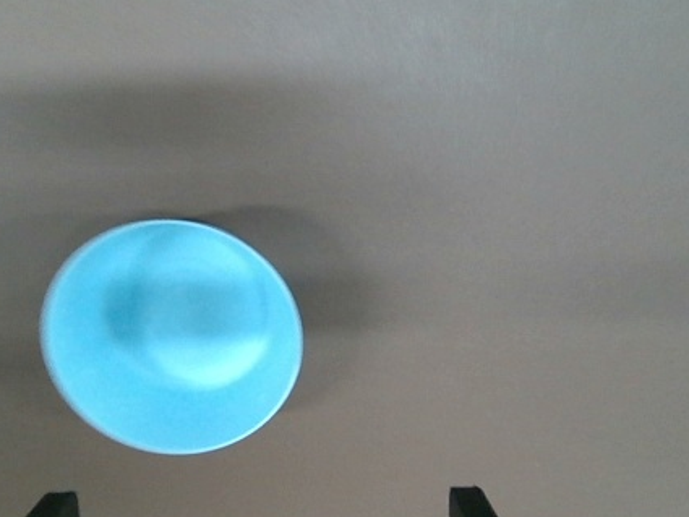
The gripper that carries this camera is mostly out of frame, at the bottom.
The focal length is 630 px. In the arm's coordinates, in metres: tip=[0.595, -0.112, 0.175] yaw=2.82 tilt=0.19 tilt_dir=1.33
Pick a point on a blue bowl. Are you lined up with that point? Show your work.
Blue bowl: at (171, 329)
Going straight down, the gripper lands at: (277, 301)
Gap right in the picture ≈ -0.059 m
Gap up in the picture ≈ -0.025 m
Picture right, in the arm's axes = (cos(yaw), sin(yaw)) = (cos(2.82), sin(2.82)) = (-0.949, 0.316)
Picture up, in the arm's axes = (-sin(yaw), cos(yaw)) = (-0.316, -0.949)
Move = gap right × picture right + gap up × picture up = -0.059 × (-0.949, 0.316) + (-0.025) × (-0.316, -0.949) = (0.064, 0.005) m
New position = tip + move = (0.595, -0.112) + (0.064, 0.005) = (0.659, -0.107) m
Length of the move = √(0.064² + 0.005²) = 0.064 m
Lined up (within 0.02 m)? 0.064 ≥ 0.02, so no
